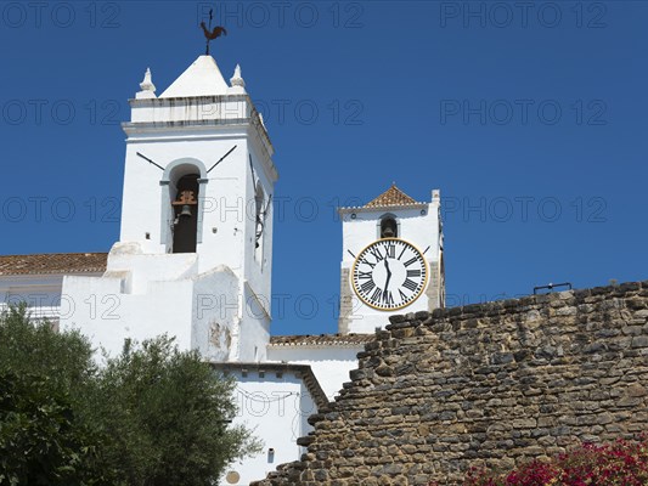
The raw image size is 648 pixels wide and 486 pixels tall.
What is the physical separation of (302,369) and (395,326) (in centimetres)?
1219

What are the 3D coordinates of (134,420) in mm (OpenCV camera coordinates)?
(-3406, 3199, 20446)

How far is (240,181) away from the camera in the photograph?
115ft

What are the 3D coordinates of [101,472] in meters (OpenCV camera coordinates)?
(-3.43, 3.53, 17.55)

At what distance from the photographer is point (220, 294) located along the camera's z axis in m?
33.0

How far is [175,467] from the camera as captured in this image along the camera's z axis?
20919 mm

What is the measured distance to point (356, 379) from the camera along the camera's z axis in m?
16.4

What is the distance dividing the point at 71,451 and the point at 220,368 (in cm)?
1164

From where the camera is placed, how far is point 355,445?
16003 mm

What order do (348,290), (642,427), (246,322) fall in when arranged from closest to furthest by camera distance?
1. (642,427)
2. (246,322)
3. (348,290)

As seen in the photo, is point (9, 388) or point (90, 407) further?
point (90, 407)

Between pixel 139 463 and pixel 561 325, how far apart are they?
8535 mm

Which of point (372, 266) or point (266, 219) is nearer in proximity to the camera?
point (266, 219)

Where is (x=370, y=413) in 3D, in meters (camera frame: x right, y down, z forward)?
(0.65, 2.41, 16.07)

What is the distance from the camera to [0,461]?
49.9 ft

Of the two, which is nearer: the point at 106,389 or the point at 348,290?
the point at 106,389

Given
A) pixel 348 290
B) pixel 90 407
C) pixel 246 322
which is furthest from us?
pixel 348 290

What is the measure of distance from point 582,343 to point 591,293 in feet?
2.17

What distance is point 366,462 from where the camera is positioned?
52.0 feet

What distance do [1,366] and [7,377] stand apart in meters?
3.74

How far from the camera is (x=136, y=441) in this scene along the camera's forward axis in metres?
20.0

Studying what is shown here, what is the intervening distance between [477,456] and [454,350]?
152 centimetres

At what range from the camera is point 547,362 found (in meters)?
15.1
